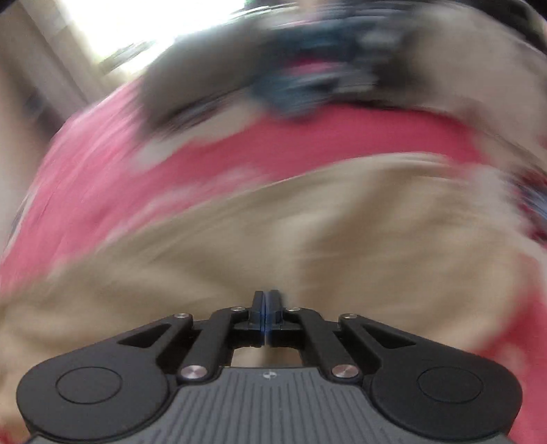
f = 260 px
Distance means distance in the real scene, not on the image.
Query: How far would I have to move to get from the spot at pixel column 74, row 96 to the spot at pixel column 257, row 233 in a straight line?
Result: The distance is about 1.815 m.
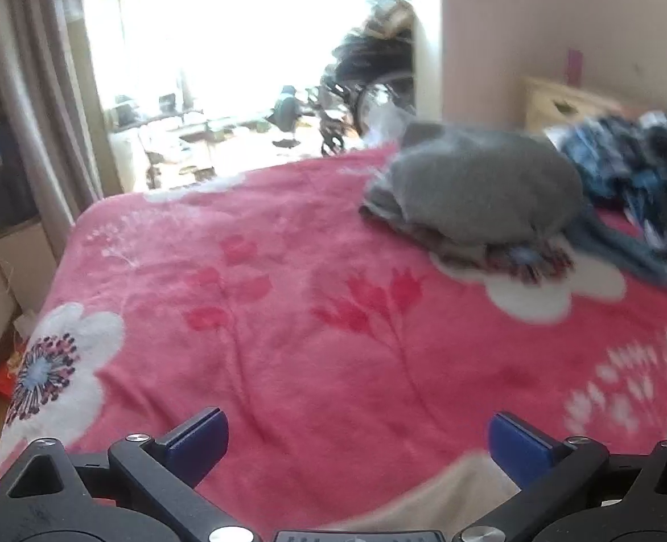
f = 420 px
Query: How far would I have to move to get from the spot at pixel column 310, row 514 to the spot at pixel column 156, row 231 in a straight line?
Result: The distance is about 0.507 m.
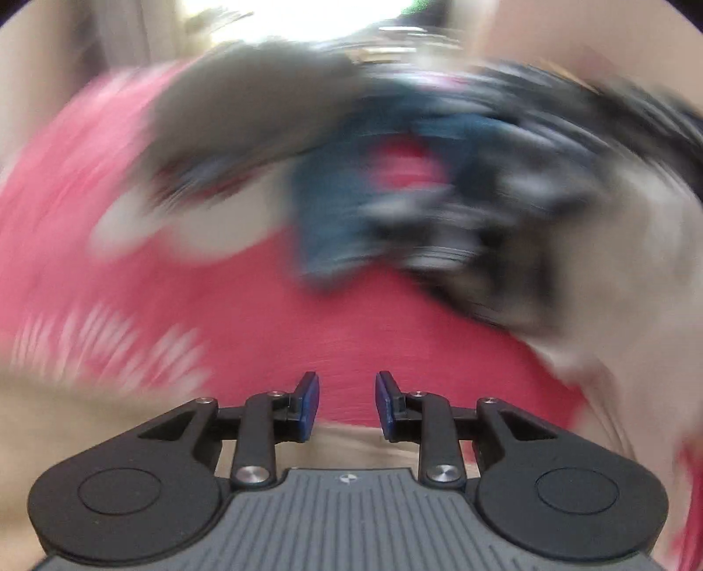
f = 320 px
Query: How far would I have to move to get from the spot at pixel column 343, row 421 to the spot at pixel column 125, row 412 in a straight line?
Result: The distance is about 0.174 m.
